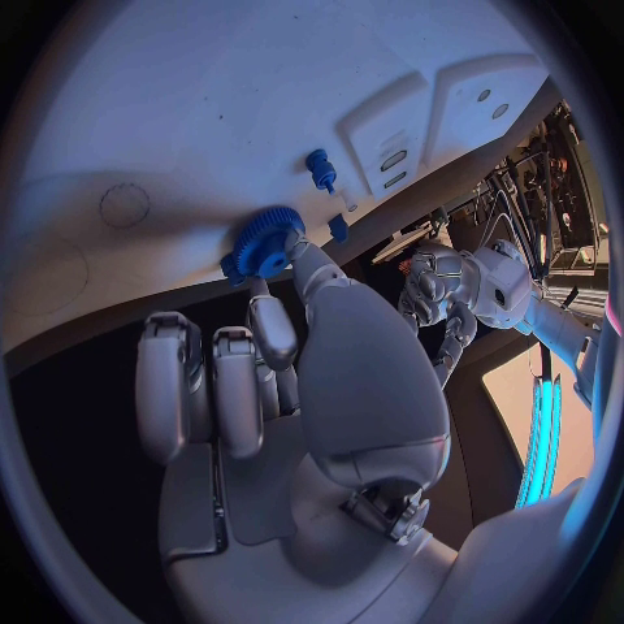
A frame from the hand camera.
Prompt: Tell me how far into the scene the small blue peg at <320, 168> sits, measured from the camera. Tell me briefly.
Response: Somewhere near 8.5 cm.

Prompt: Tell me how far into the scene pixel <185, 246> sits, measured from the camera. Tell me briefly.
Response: Somewhere near 9.3 cm.

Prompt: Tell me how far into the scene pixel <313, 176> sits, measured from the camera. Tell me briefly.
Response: Somewhere near 8.8 cm.

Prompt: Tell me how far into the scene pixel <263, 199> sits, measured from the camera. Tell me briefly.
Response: Somewhere near 10.0 cm.

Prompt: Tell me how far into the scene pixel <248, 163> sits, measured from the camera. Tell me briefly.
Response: Somewhere near 6.9 cm.

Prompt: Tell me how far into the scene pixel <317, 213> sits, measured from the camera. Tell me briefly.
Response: Somewhere near 15.7 cm.

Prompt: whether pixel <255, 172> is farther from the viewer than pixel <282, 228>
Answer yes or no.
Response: no

